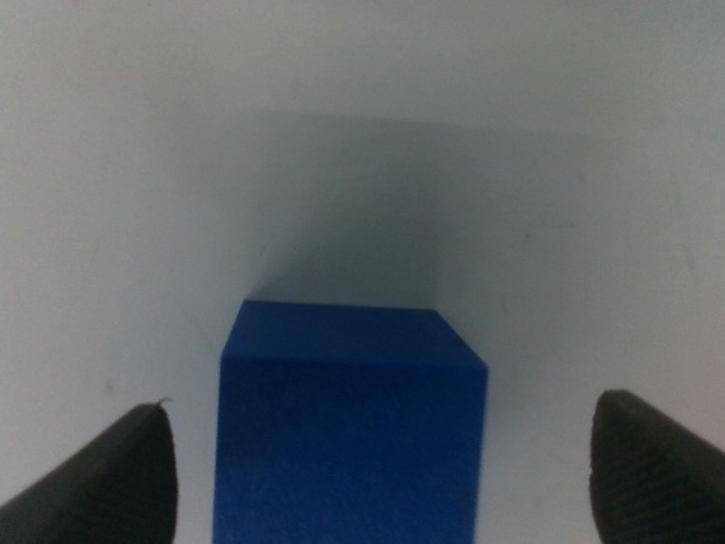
Need the farther of point (91, 58) and point (417, 438) from the camera. point (91, 58)
Guess how far point (175, 141) is from the lens. Answer in centimeters. 16.2
Point (382, 330) is how far from the camera? Answer in centimeters. 14.7
